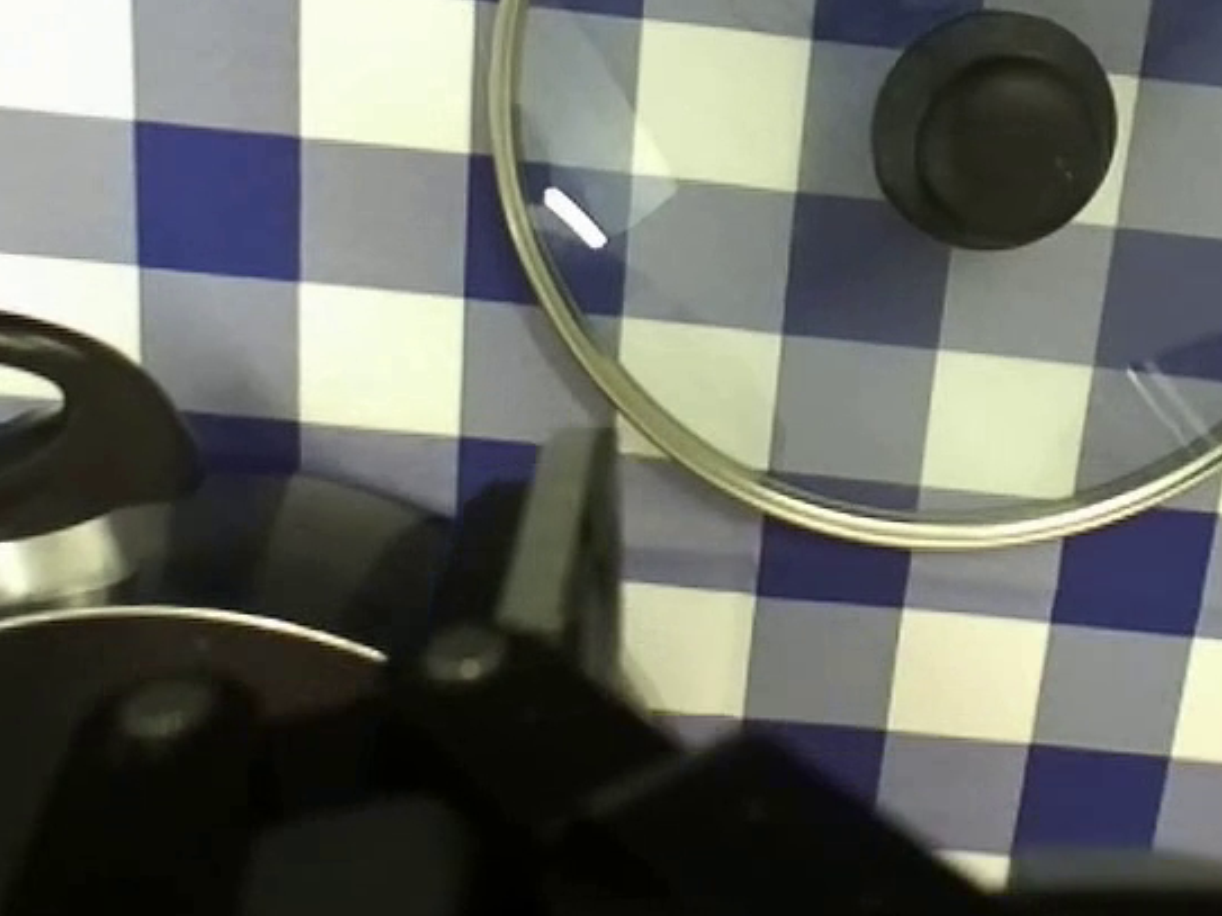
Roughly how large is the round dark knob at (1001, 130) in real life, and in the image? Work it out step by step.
Actual size ≈ 5.7 cm
Edge pixels: (874, 130), (1115, 130)
Apparent size = 1115 - 874 = 241 px
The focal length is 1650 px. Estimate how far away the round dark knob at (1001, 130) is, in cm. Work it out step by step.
Depth = focal length * actual size / apparent size = 1650 * 5.7 / 241 = 39.0 cm
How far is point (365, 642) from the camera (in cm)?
37.2
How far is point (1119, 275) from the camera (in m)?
0.454
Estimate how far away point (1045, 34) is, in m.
0.391
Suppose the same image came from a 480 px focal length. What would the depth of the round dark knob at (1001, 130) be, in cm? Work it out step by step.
Depth = focal length * actual size / apparent size = 480 * 5.7 / 241 = 11.4 cm
